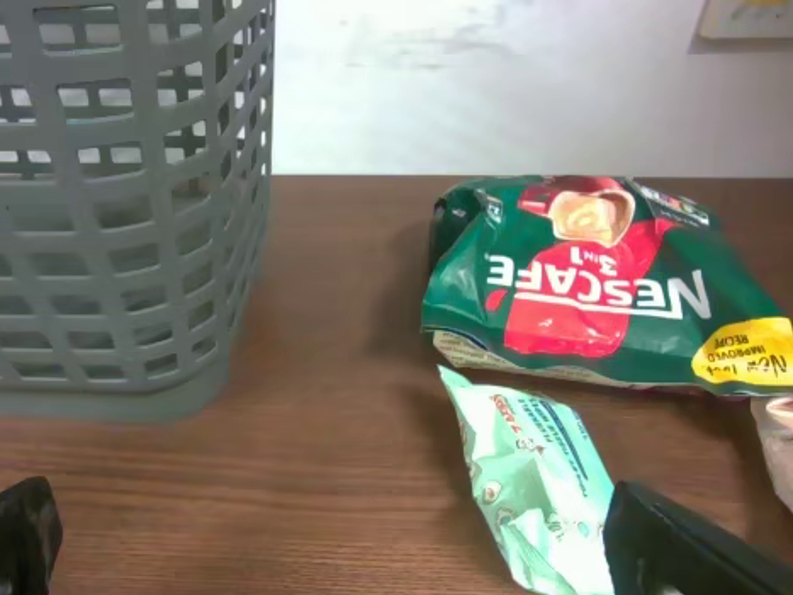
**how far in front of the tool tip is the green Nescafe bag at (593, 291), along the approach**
22.2 centimetres

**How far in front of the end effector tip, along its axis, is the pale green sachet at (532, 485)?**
11.7 centimetres

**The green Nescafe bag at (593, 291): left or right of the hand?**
right

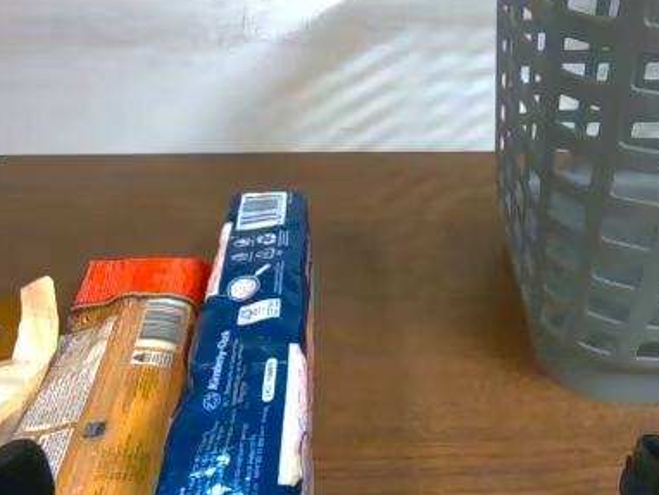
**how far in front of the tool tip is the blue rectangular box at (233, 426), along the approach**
9.7 centimetres

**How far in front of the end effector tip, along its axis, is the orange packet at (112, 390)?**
16.0 centimetres

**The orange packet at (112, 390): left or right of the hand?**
left

